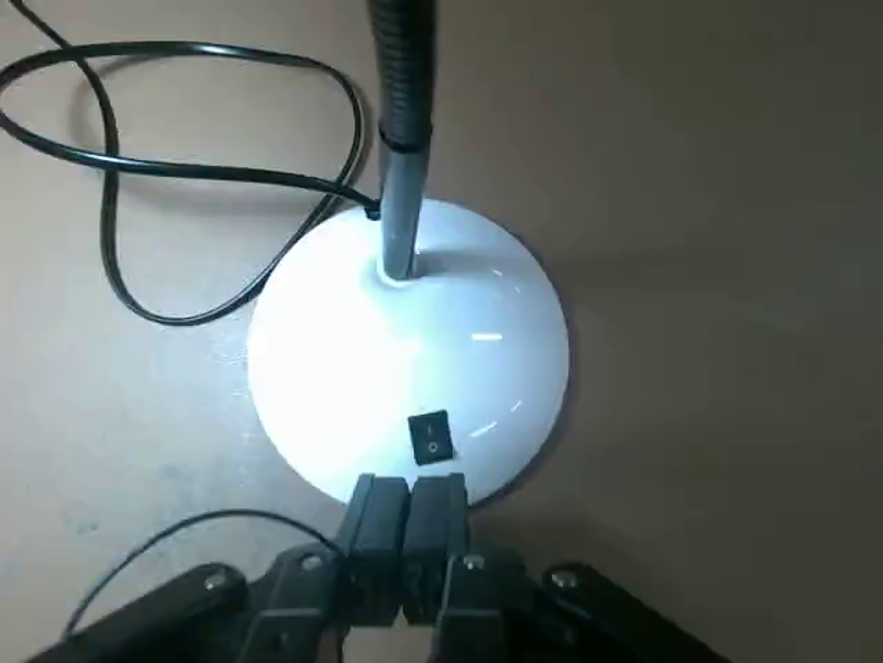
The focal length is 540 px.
[request] How far from the camera would you say the small black switch at pixel x=431, y=437 is?
[reply] 21.0 cm
[request] What gripper opening do I need for the small black switch at pixel x=431, y=437?
[reply] 1.5 cm
